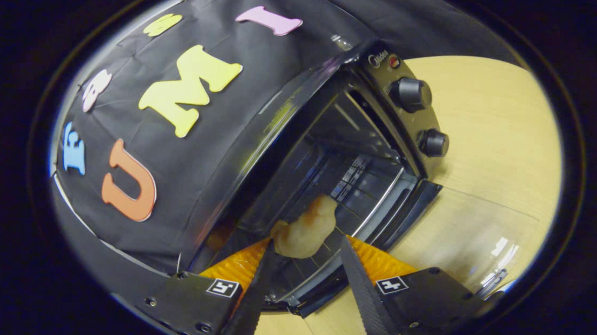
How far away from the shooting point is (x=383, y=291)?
49 mm

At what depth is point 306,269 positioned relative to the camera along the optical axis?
202mm

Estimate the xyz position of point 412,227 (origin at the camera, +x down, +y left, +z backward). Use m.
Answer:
(0.088, -0.150, -0.175)

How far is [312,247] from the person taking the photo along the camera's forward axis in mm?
213

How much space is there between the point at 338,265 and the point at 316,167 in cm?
23.5

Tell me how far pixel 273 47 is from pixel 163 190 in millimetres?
749

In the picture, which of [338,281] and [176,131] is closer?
[338,281]

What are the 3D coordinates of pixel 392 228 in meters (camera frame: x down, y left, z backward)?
(0.083, -0.112, -0.171)

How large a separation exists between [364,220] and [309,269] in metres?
0.109

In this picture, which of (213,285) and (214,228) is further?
(214,228)

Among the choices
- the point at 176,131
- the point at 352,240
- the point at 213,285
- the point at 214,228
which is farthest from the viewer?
the point at 176,131

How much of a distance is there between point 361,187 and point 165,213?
27.10 inches

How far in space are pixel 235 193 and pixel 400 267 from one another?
11.5 cm

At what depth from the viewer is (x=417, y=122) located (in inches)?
5.21

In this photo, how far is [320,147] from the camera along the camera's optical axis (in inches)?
14.37

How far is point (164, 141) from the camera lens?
1.536ft

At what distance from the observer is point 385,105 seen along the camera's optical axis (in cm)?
11.6

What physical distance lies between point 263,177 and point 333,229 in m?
0.169

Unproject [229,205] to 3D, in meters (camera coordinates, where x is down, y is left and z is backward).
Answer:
(0.026, 0.042, -0.095)

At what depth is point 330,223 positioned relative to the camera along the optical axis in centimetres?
22.7

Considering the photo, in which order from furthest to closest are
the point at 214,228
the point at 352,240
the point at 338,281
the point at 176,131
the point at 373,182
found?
the point at 176,131
the point at 373,182
the point at 338,281
the point at 352,240
the point at 214,228

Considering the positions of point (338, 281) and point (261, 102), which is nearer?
point (338, 281)

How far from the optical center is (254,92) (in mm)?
536
